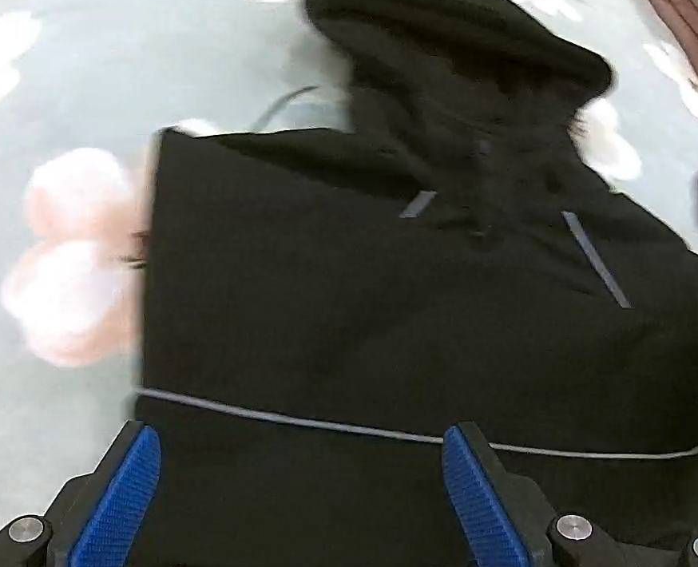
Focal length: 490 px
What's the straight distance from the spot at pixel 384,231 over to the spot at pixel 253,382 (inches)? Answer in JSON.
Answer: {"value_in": 4.6}
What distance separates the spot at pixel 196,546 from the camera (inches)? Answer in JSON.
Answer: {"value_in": 7.5}
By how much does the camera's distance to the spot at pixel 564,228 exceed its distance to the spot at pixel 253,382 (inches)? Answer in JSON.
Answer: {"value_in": 3.6}
